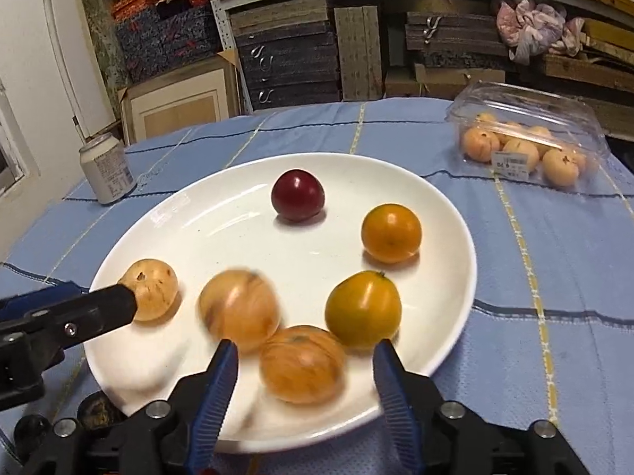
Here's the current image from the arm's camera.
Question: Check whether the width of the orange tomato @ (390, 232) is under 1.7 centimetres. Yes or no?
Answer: No.

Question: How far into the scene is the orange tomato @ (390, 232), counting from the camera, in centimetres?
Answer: Roughly 18.8 centimetres.

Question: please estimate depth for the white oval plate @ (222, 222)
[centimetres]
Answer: Roughly 27.9 centimetres.

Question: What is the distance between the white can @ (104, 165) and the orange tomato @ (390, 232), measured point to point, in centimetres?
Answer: Roughly 38.2 centimetres.

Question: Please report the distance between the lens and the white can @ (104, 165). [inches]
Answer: Roughly 14.3 inches.

